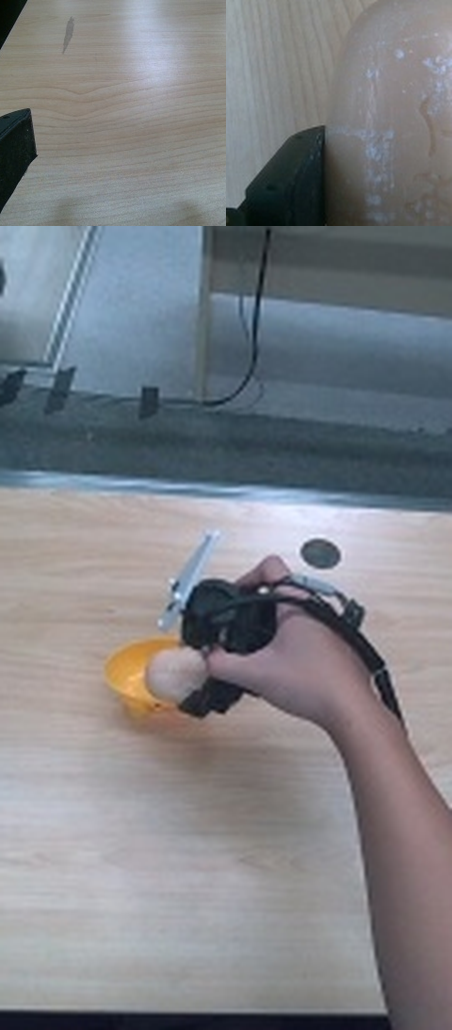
Q1. Which lies at a shorter distance from the camera: the egg near x=441, y=154 or point x=330, y=10?
A1. The egg near x=441, y=154

Q2. What is the distance between the camera and point x=441, y=190?
A2. 7.1cm

Q3. Camera-to-point x=451, y=5 range?
A3. 8.0cm

